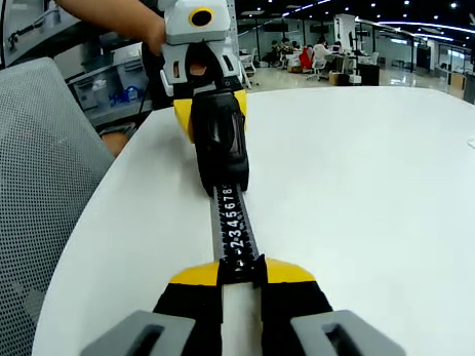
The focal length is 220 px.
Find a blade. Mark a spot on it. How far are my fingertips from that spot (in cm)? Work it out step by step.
Where the fingertips would meet: pixel (249, 258), depth ≈ 12.5 cm
Blade: pixel (236, 249), depth ≈ 12.6 cm
Forward = object depth − fingertip depth = 12.6 − 12.5 = 0.1 cm
Right of the fingertips ≈ -0.8 cm
Down from the fingertips ≈ -0.6 cm
Distance = √(forward² + right² + down²) = √(0.1² + (-0.8)² + (-0.6)²) = 1.0 cm
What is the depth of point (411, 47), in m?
4.30
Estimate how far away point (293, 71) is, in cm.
517.9
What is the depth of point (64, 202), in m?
0.18
